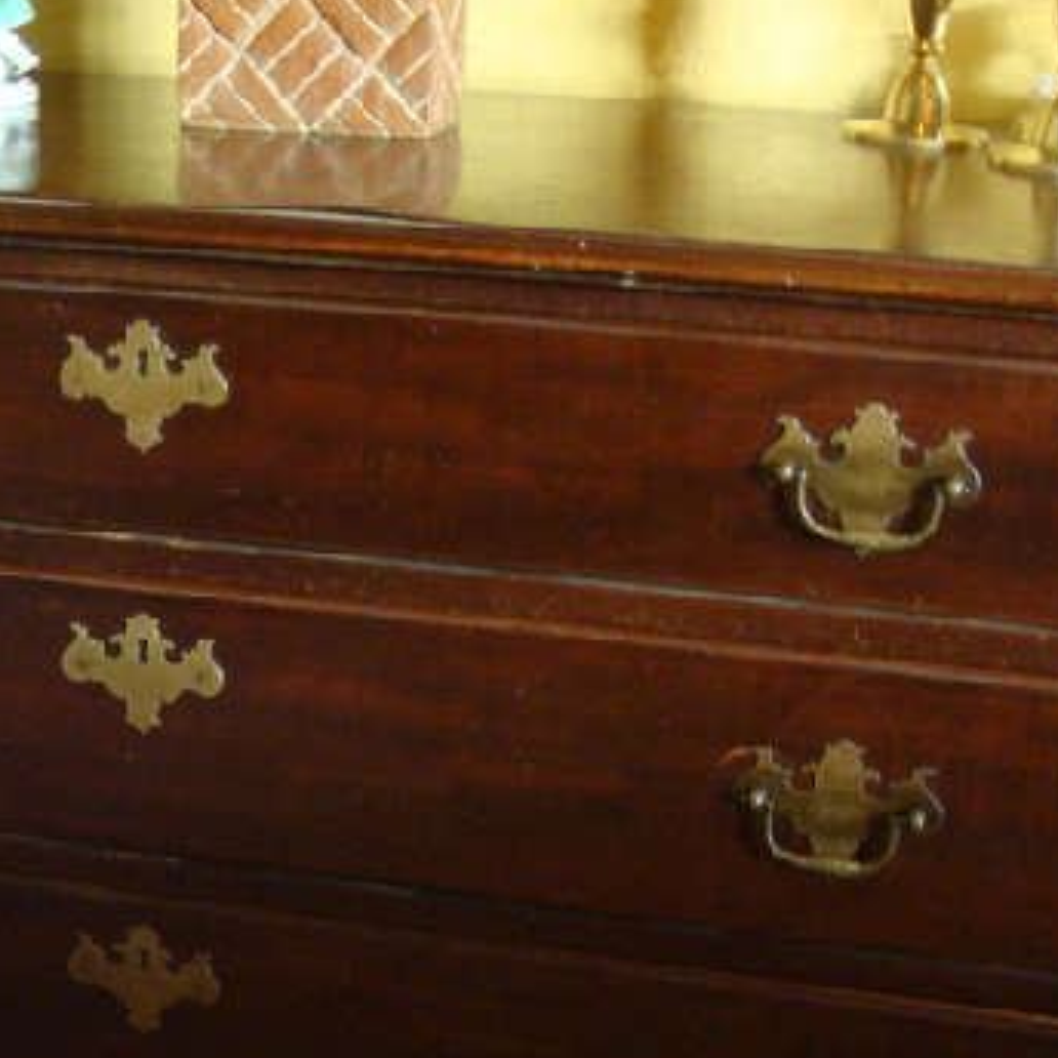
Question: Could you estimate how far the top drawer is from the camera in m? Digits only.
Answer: 1.72

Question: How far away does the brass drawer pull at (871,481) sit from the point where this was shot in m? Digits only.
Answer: 1.66

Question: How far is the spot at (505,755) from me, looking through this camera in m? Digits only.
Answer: 1.75

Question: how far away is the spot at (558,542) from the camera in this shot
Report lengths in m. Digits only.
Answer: 1.71

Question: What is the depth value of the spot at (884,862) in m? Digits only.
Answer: 1.72

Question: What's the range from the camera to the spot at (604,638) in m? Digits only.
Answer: 1.72

